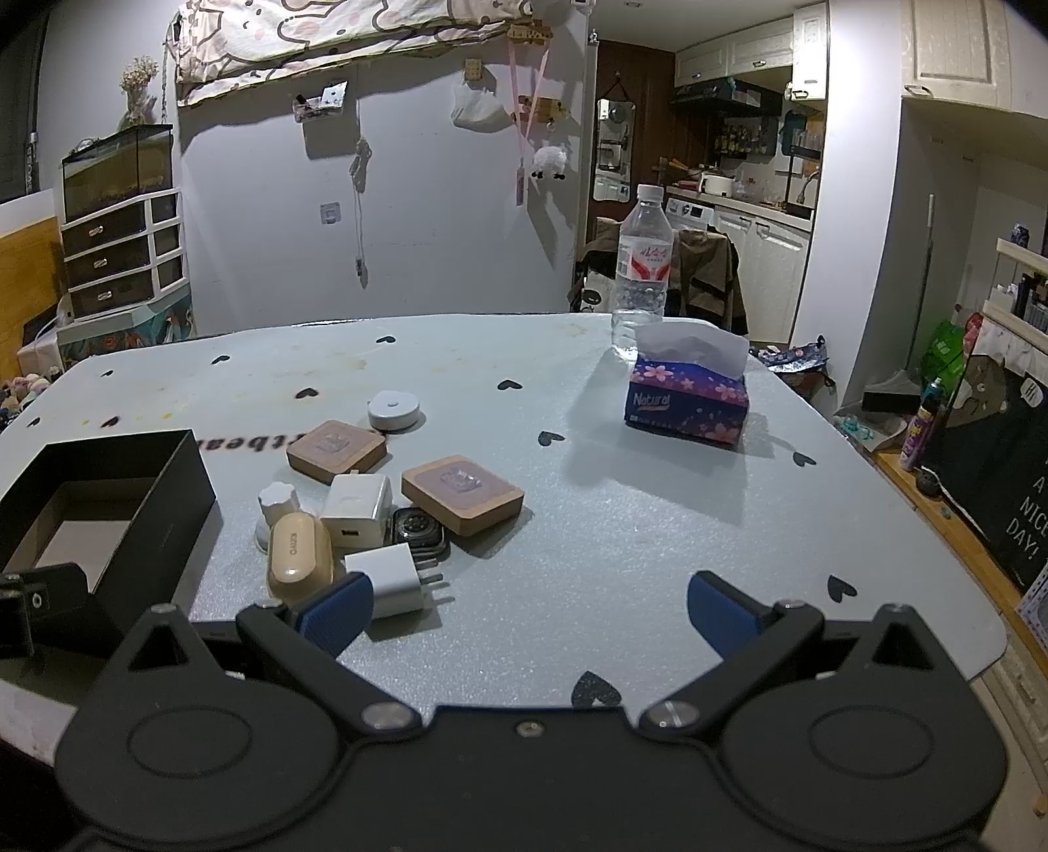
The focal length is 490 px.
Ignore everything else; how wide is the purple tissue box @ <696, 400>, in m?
I'd put it at 0.066m.
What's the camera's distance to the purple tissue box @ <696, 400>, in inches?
I'd estimate 16.8in.
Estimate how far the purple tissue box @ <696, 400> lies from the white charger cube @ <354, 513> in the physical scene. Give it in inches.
approx 12.0in
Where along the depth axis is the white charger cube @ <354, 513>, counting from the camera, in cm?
I'd estimate 30.4cm.
